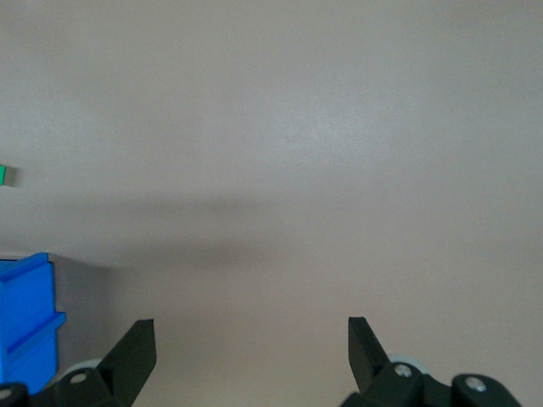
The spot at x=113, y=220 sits 59 cm from the camera.
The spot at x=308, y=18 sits 54 cm from the camera.
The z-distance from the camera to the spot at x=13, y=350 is 49 cm.
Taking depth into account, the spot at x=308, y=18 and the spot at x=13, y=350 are 70 cm apart.
